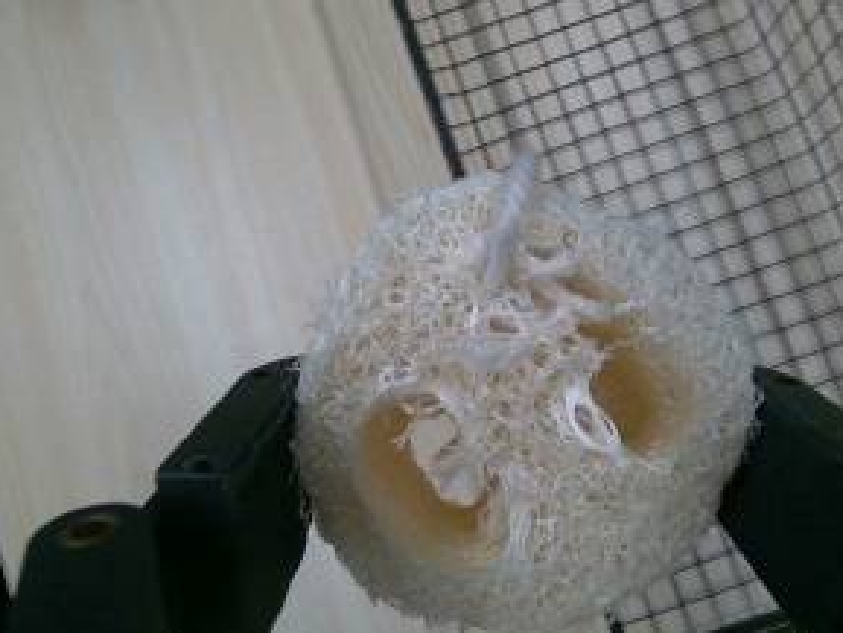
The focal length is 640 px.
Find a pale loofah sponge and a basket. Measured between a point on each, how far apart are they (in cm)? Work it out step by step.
Pale loofah sponge: pixel (526, 398), depth ≈ 7.0 cm
Basket: pixel (742, 118), depth ≈ 27.0 cm
Difference in the image plane ≈ 15.6 cm
Depth difference = 27.0 − 7.0 = 20.0 cm
Straight-line distance = √(difference in the image plane² + depth difference²) = √(15.6² + 20.0²) = 25.4 cm
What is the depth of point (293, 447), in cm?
8.1
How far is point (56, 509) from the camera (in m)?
0.279
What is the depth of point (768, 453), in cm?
7.9
